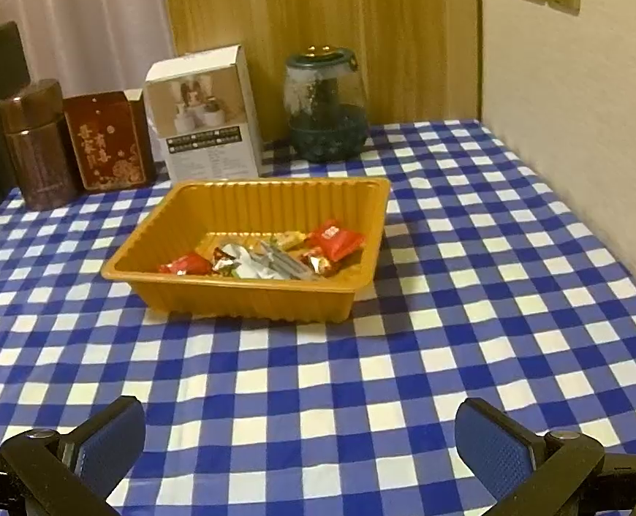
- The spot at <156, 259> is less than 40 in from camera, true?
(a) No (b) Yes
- b
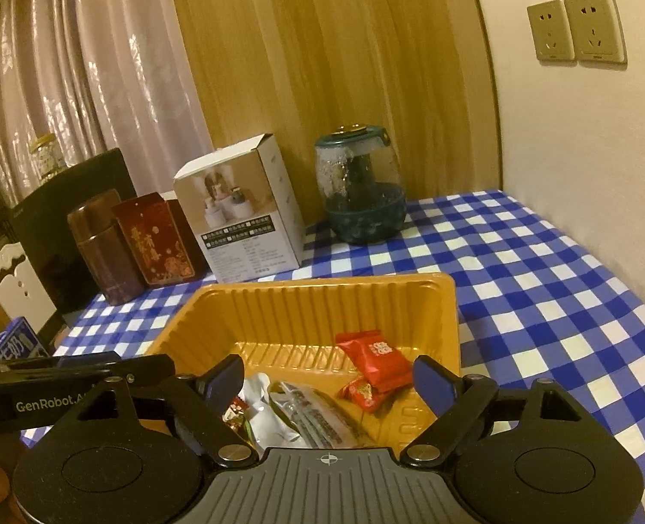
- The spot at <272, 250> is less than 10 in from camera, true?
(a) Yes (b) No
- b
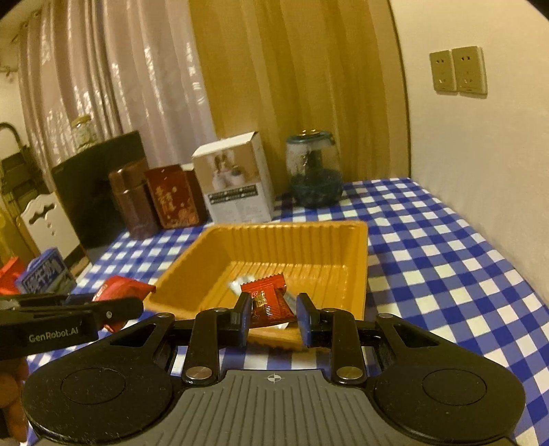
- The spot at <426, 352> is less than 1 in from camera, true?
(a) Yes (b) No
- b
